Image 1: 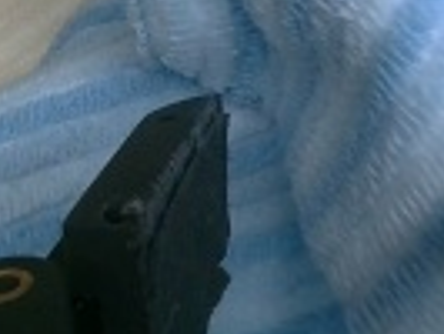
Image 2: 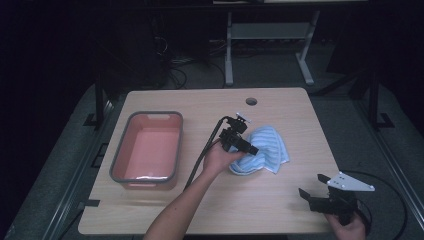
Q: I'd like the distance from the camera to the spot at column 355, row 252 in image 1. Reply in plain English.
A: 10.4 cm, roughly.
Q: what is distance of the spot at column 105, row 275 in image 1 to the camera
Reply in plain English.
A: Maybe 7.2 cm.
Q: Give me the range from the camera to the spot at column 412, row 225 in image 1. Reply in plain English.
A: 9.3 cm from the camera.
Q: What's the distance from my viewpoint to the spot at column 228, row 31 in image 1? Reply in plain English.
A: The depth is 11.9 cm.
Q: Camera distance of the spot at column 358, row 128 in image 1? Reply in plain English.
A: 11.2 cm, roughly.
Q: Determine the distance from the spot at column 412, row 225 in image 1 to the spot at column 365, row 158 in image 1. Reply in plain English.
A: They're about 2.1 cm apart.
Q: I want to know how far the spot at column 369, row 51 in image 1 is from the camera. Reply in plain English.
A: It's about 10.8 cm away.
